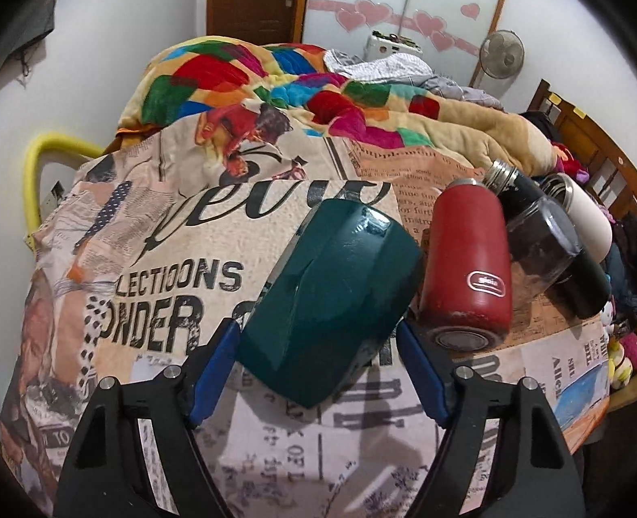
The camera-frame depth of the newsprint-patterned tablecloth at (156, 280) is 17.3 cm.
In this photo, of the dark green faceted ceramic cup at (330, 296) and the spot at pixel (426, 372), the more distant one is the dark green faceted ceramic cup at (330, 296).
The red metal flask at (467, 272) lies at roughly 11.4 cm from the camera.
